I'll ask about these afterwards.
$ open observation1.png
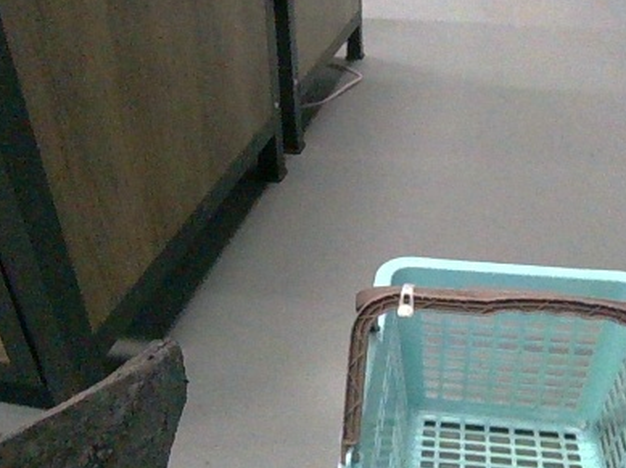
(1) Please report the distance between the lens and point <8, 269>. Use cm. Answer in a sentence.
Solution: Along the camera's viewing axis, point <8, 269> is 64.3 cm out.
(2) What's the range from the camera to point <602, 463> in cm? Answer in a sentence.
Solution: In this image, the depth of point <602, 463> is roughly 64.1 cm.
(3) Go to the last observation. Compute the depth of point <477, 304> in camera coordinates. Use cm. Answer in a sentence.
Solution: The distance from the camera to point <477, 304> is 44.8 cm.
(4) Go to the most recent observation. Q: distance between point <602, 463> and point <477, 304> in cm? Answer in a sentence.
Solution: A straight line from point <602, 463> to point <477, 304> would be 32.7 cm long.
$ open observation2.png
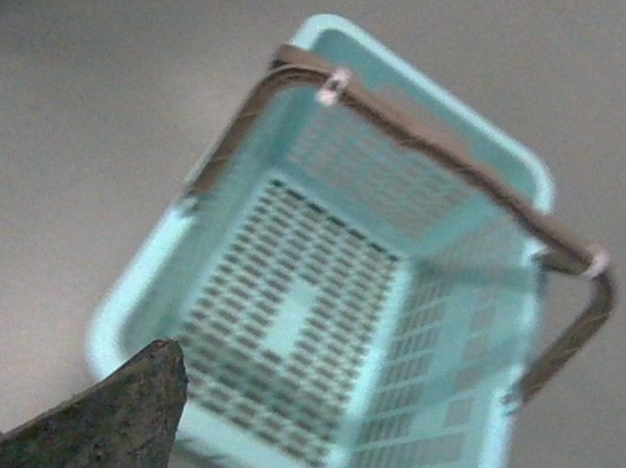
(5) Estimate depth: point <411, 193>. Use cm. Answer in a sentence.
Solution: From where the picture was taken, point <411, 193> is about 66.4 cm away.
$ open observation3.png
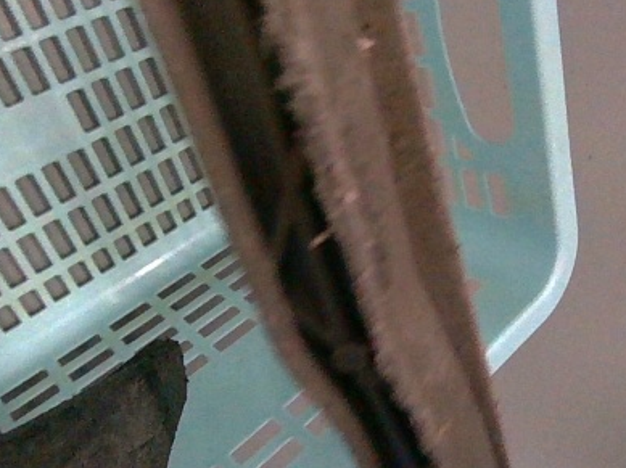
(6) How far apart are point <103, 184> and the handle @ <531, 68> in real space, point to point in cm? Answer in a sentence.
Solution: Point <103, 184> and the handle @ <531, 68> sit about 22.2 cm from each other.
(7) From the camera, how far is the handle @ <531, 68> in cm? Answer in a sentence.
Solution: Relative to the camera, the handle @ <531, 68> sits at a depth of 27.0 cm.
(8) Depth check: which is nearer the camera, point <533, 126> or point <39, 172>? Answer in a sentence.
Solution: Point <533, 126> and point <39, 172> differ in depth, and the closer of them is point <533, 126>.
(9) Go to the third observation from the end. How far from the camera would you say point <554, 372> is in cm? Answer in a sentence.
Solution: The distance from the camera to point <554, 372> is 65.2 cm.
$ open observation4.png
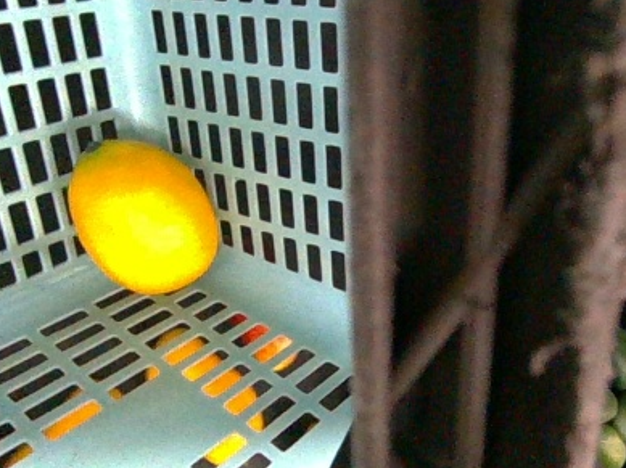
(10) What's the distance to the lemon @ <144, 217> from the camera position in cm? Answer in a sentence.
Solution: Along the camera's viewing axis, the lemon @ <144, 217> is 29.0 cm out.
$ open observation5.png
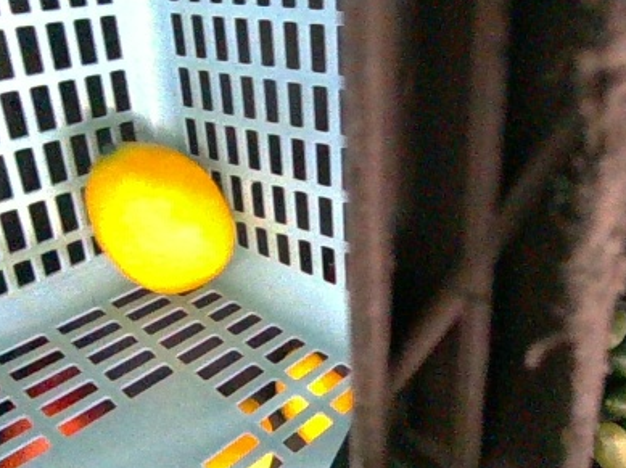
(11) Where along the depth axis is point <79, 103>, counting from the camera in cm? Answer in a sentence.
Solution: Point <79, 103> lies at roughly 30.2 cm from the camera.
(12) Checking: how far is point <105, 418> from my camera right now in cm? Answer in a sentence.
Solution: Seen from the camera, point <105, 418> lies at a depth of 25.8 cm.
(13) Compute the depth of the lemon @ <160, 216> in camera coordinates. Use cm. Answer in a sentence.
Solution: The range from the camera to the lemon @ <160, 216> is 29.2 cm.
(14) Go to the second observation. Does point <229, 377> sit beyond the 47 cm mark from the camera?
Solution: Yes.
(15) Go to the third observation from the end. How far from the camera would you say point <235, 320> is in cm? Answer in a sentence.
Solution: The distance from the camera to point <235, 320> is 34.7 cm.
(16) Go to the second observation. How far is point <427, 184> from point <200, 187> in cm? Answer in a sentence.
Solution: The estimated distance from point <200, 187> to point <427, 184> is 29.4 cm.
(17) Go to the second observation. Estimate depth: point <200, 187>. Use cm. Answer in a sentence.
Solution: The estimated depth of point <200, 187> from the camera is 41.7 cm.
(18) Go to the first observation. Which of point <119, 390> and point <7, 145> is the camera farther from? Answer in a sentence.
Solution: Of point <119, 390> and point <7, 145>, the one with the larger depth is point <7, 145>.
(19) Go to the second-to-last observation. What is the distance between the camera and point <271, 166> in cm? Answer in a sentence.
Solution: From where the picture was taken, point <271, 166> is about 29.2 cm away.
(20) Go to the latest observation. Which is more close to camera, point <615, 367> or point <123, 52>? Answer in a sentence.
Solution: Comparing point <615, 367> with point <123, 52>, the nearer to the camera is point <123, 52>.
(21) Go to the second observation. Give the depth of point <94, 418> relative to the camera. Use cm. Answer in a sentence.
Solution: As far as I can tell, point <94, 418> is 8.2 cm from the camera.
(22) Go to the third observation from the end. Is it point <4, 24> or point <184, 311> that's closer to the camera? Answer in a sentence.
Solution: Between point <4, 24> and point <184, 311>, the one more in the foreground is point <4, 24>.
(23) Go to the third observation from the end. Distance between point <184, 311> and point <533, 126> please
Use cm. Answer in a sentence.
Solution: Going straight from point <184, 311> to point <533, 126> covers 20.5 cm.
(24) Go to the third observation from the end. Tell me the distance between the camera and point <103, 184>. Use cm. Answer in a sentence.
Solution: The scene depth at point <103, 184> is 34.6 cm.
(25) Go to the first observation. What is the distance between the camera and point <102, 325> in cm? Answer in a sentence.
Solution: The scene depth at point <102, 325> is 72.9 cm.
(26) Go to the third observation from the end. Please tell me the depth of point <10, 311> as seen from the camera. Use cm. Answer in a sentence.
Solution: Point <10, 311> is at a depth of 33.5 cm.
